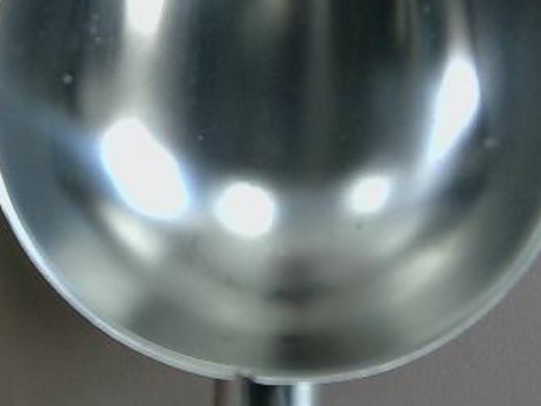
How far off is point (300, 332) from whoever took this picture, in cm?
13.5 cm.
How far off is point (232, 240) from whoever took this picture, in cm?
14.0 cm.
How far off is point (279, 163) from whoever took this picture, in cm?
14.1 cm.
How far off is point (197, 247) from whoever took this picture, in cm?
13.9 cm.
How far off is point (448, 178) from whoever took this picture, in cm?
14.4 cm.
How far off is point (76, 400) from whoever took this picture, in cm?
16.9 cm.
